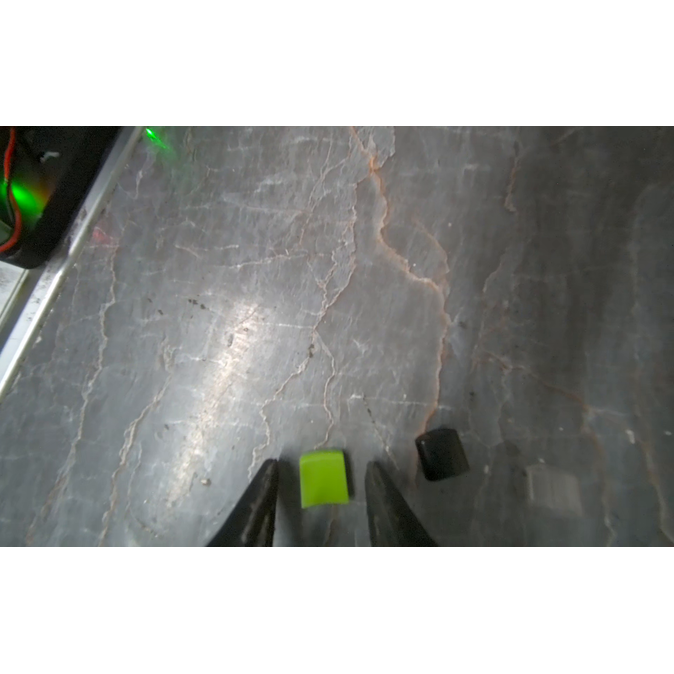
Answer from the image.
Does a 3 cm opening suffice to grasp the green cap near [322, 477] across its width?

Yes

